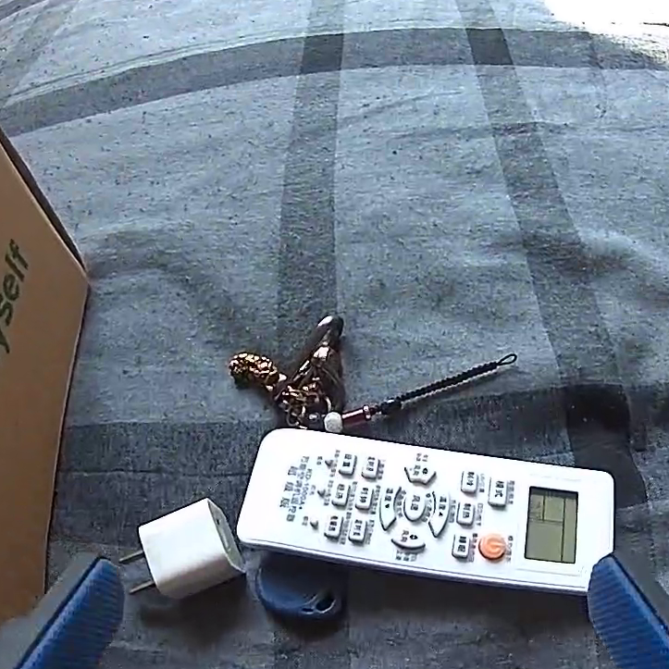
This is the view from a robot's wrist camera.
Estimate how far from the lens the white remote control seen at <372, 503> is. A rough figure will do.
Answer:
196 mm
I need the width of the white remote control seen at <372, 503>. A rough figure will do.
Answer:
45 mm
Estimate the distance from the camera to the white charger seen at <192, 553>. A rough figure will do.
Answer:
186 mm
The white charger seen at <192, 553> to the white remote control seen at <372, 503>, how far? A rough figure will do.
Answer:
65 mm
